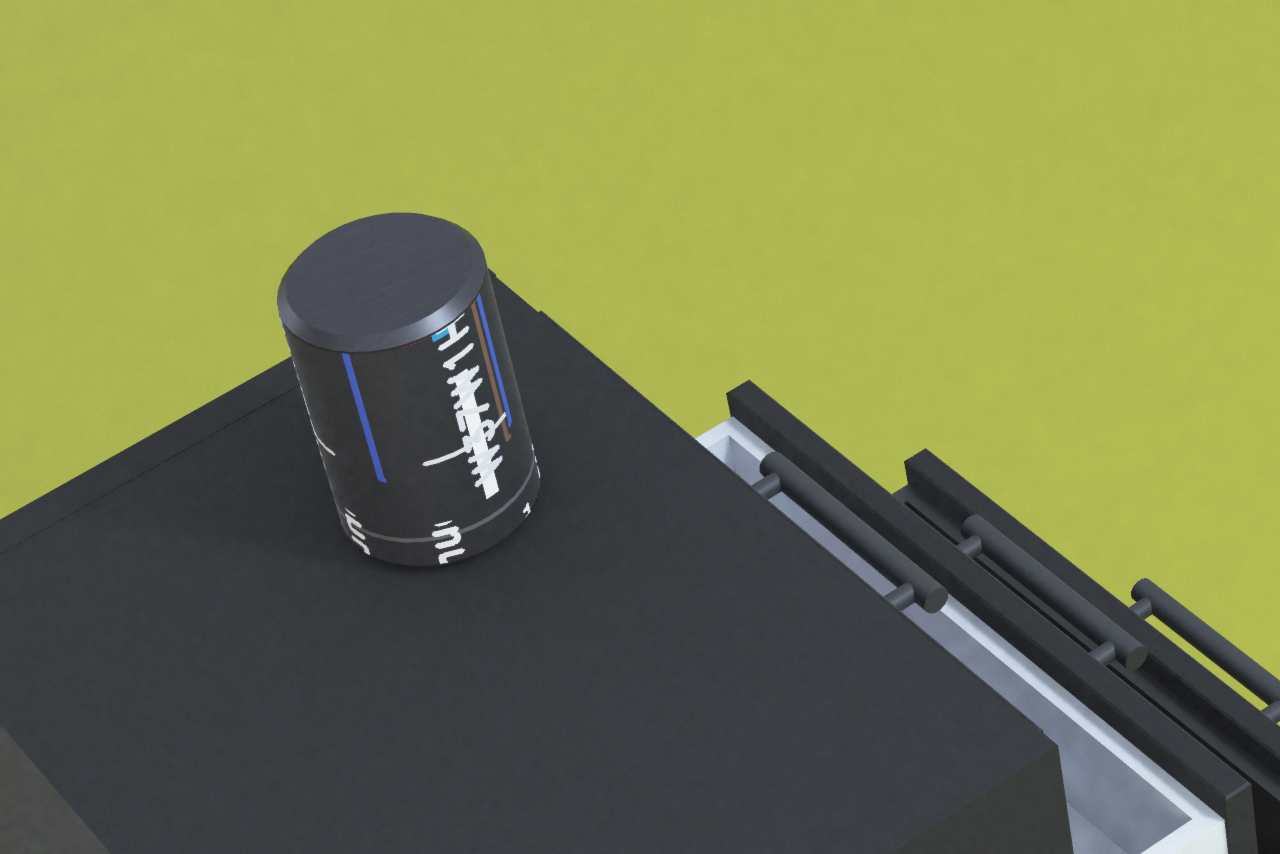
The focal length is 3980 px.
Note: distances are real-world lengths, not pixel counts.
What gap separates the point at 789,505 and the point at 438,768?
30.9 centimetres

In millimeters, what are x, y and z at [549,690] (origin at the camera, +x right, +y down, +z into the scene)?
(-31, 90, 1366)

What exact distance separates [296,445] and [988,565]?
34.0 cm

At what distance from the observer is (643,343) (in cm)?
222.5

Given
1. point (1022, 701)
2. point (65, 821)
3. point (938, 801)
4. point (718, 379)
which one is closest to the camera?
point (938, 801)

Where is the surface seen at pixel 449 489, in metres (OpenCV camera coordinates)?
(-0.067, 0.022, 1.395)

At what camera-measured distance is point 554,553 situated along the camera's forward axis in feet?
4.649

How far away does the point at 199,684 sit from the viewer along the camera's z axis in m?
1.397

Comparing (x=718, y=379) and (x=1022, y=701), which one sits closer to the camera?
(x=1022, y=701)

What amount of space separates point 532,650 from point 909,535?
225 mm

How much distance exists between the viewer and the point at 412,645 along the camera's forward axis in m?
1.394

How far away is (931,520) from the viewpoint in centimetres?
170.6

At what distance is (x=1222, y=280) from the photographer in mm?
2182

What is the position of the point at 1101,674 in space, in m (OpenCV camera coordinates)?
(0.171, 0.092, 1.478)

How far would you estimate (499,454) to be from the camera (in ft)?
4.596

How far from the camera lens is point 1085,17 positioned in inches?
93.80

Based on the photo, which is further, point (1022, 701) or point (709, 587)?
point (1022, 701)

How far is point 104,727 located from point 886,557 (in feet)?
0.955

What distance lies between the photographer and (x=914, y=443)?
212.5cm

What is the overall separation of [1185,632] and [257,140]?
3.079 feet

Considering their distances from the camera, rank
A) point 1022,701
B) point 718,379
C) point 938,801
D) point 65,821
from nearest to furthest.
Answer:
point 938,801 < point 65,821 < point 1022,701 < point 718,379

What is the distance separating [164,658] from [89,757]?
50 mm

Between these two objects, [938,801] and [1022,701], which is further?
[1022,701]
